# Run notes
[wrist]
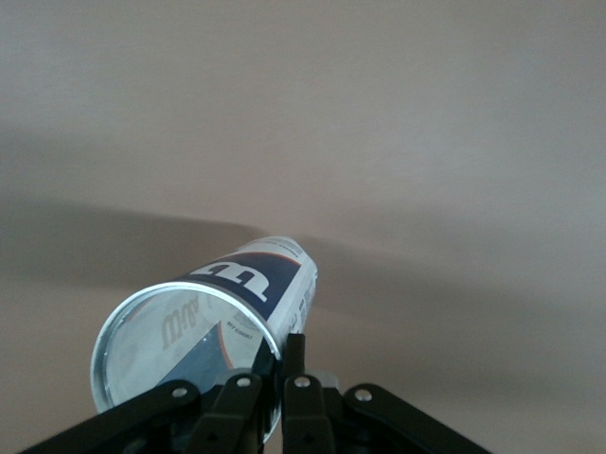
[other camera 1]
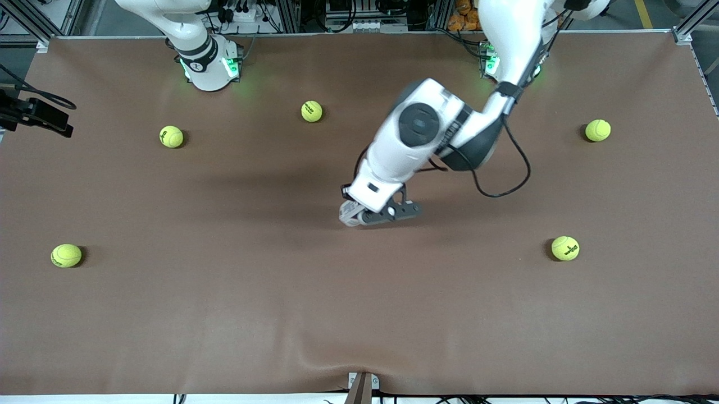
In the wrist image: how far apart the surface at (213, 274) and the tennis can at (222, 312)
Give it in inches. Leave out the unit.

2.8

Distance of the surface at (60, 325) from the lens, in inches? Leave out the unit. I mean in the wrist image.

14.3

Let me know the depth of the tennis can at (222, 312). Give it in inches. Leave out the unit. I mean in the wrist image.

9.4

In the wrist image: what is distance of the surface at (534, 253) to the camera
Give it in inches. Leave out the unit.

18.0

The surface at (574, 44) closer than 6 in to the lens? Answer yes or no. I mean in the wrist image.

No

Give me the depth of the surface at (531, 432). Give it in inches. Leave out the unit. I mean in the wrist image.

20.7

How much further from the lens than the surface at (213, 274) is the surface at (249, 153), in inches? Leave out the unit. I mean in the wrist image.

7.3

